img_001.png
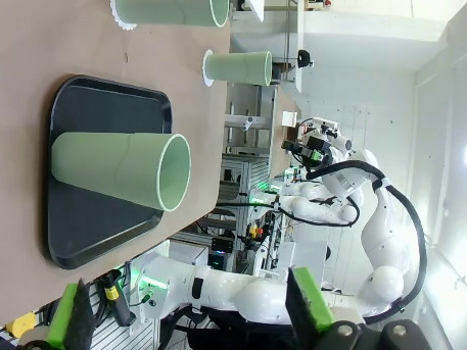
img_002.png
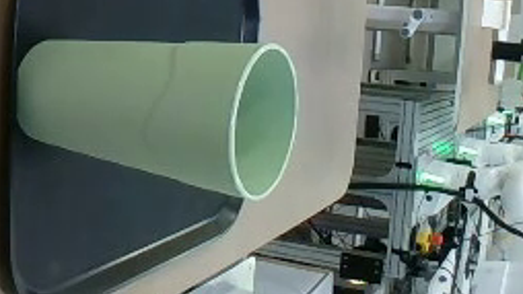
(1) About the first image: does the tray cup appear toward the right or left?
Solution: left
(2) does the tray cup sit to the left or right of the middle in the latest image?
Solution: left
